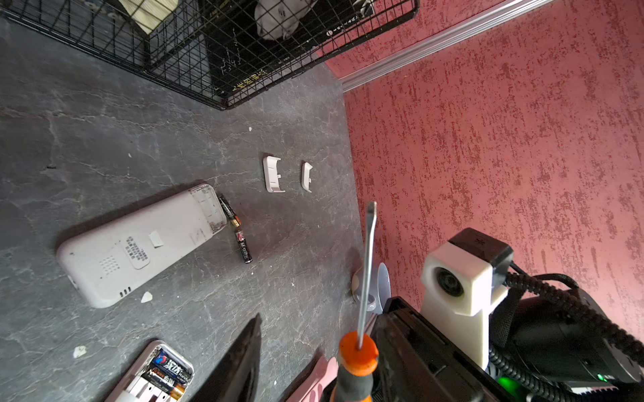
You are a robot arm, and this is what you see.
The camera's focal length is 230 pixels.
1. How far away from the viewer does the surface at (573, 64) sit in cm?
54.3 cm
2. Please determine how far apart the surface at (573, 64) and the surface at (500, 111) are. Answer in cm.
16.0 cm
3. What's the distance from my viewpoint to the surface at (500, 111) in cm?
60.9 cm
4. Between the surface at (61, 296) and the surface at (222, 51), which is nearer the lens?
the surface at (61, 296)
5. depth of the surface at (274, 121) relative to the surface at (150, 77), how much more
Answer in cm.
17.9 cm
